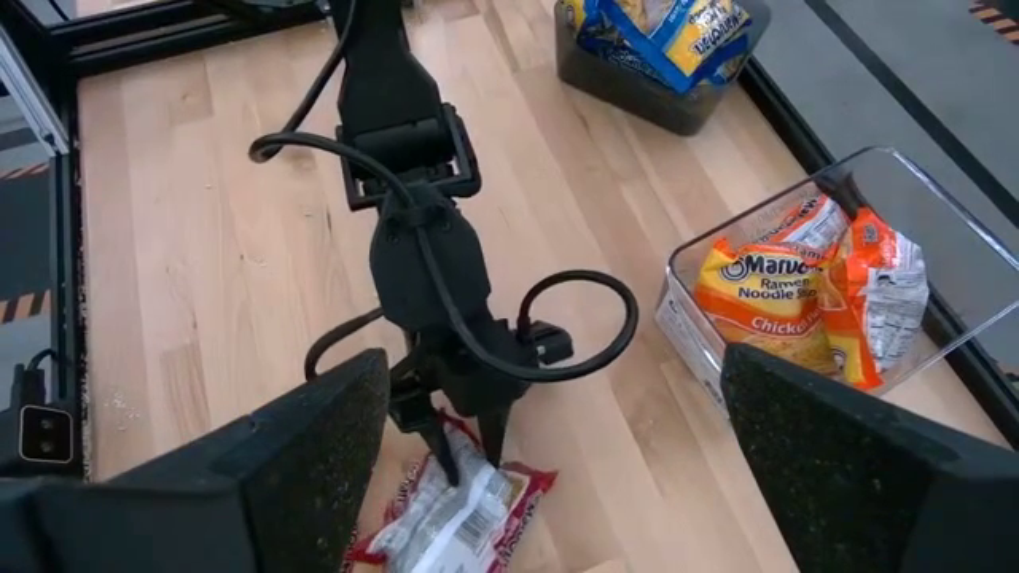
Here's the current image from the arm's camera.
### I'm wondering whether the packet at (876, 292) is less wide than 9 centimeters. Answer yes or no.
yes

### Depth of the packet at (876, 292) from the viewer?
34.4 centimeters

